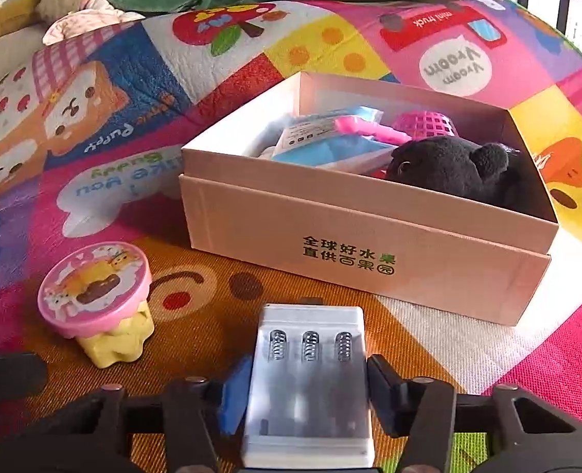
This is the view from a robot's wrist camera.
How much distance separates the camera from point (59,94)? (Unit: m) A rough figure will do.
0.45 metres
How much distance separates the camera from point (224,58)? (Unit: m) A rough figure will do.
0.39 metres
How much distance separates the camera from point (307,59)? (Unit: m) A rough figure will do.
0.38 metres
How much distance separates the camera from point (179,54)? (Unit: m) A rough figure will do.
0.41 metres
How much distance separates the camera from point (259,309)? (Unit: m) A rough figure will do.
0.20 metres
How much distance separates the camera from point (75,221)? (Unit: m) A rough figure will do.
0.27 metres
